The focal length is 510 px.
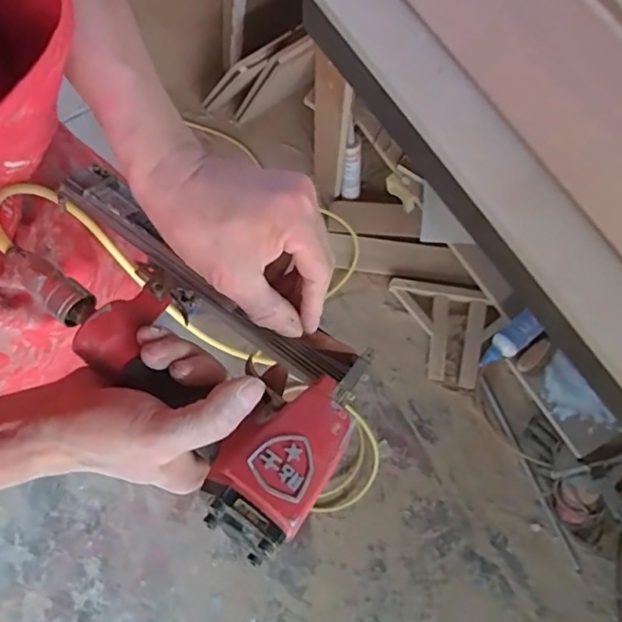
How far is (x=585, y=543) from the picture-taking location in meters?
1.117

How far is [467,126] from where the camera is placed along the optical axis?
0.507 meters

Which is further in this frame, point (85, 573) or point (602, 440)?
point (85, 573)

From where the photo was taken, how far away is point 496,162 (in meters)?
0.499

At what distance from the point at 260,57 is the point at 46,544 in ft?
3.757

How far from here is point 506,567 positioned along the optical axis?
112.5 cm

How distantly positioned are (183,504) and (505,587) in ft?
2.409

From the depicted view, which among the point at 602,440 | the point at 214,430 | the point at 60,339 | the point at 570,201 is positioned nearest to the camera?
the point at 214,430

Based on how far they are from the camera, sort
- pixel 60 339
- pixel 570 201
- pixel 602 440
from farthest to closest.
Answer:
pixel 602 440 > pixel 60 339 > pixel 570 201

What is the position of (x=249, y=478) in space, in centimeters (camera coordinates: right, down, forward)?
(-3.2, 8.6, 26.1)

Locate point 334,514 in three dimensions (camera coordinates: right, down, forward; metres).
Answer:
(0.052, 0.462, 1.155)

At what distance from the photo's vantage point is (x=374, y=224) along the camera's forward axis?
1.250 meters

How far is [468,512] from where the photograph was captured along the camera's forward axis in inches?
45.74

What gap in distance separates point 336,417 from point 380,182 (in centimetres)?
111.8

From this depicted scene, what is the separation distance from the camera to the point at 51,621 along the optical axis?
1122 mm

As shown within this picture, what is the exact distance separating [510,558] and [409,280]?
0.652 meters

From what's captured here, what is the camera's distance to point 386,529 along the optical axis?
115.7cm

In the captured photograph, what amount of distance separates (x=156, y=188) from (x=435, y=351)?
1038mm

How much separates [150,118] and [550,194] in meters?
0.374

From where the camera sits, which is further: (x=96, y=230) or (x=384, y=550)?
(x=384, y=550)

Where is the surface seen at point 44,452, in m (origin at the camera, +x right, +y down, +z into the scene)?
(-0.141, 0.074, 0.264)

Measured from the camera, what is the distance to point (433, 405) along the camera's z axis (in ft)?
3.973
